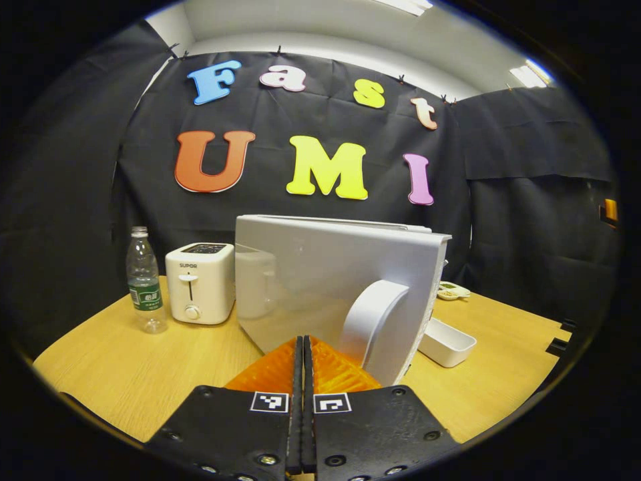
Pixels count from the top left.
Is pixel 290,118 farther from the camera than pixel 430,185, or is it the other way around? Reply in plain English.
Pixel 430,185 lies farther out.
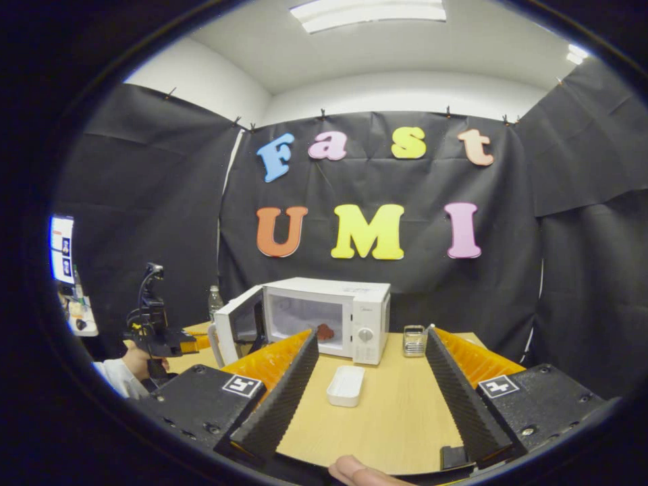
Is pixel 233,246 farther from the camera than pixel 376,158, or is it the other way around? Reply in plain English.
Pixel 233,246 lies farther out.
